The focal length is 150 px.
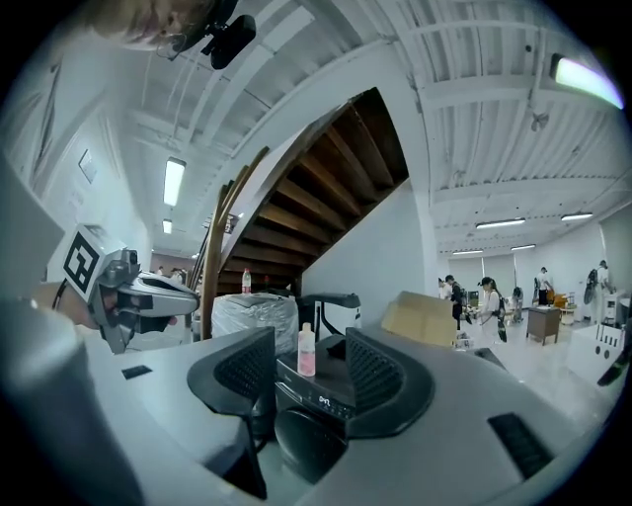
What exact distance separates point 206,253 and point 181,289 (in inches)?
63.06

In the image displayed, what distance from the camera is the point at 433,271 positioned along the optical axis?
1682 mm

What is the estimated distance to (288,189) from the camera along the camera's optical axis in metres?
1.16

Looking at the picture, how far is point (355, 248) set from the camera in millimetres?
1893

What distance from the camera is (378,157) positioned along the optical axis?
120.3 cm

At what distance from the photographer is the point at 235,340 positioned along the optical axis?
67 millimetres

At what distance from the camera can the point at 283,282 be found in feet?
7.88

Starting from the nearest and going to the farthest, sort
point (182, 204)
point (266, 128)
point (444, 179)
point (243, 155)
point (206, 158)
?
point (266, 128)
point (243, 155)
point (206, 158)
point (444, 179)
point (182, 204)

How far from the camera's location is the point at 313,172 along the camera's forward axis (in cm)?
109.4

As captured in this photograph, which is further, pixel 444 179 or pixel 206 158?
pixel 444 179

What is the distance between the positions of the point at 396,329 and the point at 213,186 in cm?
276.8

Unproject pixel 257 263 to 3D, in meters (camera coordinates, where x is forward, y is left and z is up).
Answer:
(1.840, 0.738, -0.132)

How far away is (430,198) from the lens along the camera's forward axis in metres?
1.69

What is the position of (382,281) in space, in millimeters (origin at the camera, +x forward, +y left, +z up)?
(1665, -808, -333)

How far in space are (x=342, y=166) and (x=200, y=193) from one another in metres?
2.22

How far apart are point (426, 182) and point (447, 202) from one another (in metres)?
0.79

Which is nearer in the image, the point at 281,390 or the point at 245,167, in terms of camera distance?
the point at 281,390

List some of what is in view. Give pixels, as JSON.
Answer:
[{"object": "washing machine", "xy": [314, 435]}]
